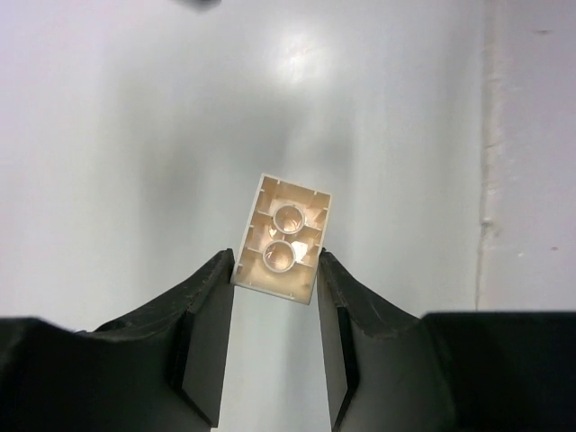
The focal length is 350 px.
- Is the tan brick at (281, 236) or the white tabletop at (108, 135) the nearer one?
a) the tan brick
b) the white tabletop
- a
- the camera and the spot at (260, 151) more than 20 cm apart?
a) No
b) Yes
- b
- How far from the camera would you say the spot at (357, 392) is?
a) 4 cm
b) 7 cm
- b
- distance from camera to the spot at (287, 393)?
a) 135 cm
b) 64 cm
c) 284 cm
d) 31 cm
- d
- I want to know how far the spot at (220, 181) is from the camera.
a) 16 cm
b) 32 cm
- b
